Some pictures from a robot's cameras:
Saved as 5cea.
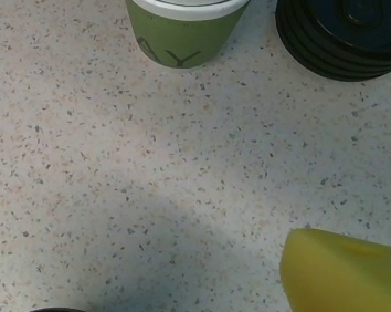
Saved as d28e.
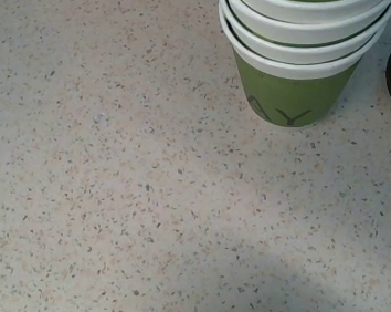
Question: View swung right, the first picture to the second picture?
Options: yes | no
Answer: no

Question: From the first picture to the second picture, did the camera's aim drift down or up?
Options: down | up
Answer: up

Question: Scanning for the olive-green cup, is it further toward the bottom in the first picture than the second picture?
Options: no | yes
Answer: no

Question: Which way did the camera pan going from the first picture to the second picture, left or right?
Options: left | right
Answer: left

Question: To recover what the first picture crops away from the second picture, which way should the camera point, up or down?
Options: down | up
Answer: up

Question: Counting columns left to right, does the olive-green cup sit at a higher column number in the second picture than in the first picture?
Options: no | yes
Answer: yes

